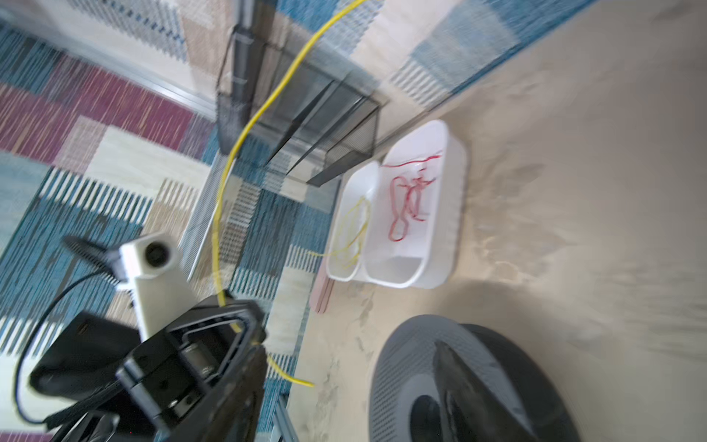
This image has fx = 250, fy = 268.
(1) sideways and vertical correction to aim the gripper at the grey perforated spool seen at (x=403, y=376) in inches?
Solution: right by 2.5 inches, down by 7.5 inches
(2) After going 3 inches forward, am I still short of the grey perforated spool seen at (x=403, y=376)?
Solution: yep
